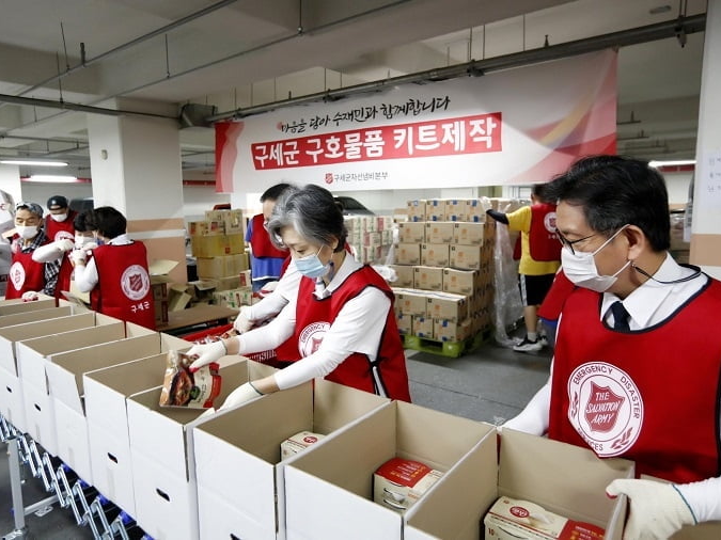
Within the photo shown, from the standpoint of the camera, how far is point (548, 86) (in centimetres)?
327

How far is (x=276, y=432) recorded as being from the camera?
138 centimetres

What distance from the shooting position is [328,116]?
4.42 meters

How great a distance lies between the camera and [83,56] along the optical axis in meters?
3.76

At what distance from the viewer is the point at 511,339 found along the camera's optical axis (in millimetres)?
5218

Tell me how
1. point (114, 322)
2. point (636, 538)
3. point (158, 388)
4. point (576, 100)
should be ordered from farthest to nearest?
point (576, 100) > point (114, 322) > point (158, 388) > point (636, 538)

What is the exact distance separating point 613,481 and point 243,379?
3.93ft

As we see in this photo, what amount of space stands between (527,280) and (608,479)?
3.99 metres

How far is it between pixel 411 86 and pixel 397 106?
0.61ft

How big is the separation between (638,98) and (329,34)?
5.13m

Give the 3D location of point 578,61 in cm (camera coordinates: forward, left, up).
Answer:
(314, -143, 137)

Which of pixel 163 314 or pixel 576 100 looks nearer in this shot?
pixel 576 100

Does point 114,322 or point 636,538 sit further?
point 114,322

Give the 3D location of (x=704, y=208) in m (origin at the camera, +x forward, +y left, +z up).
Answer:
(2.38, -1.71, 0.31)

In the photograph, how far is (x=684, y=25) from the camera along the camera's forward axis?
2609mm

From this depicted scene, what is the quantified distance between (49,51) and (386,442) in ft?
17.1

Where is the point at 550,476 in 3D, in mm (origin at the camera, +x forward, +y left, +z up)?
(1081, -429, -466)

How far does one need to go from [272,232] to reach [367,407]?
70 centimetres

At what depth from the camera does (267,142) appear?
500 centimetres

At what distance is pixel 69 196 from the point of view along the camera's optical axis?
50.3 feet

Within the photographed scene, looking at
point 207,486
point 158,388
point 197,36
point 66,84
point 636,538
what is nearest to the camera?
point 636,538

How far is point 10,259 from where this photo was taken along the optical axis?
485 cm

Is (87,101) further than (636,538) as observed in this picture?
Yes
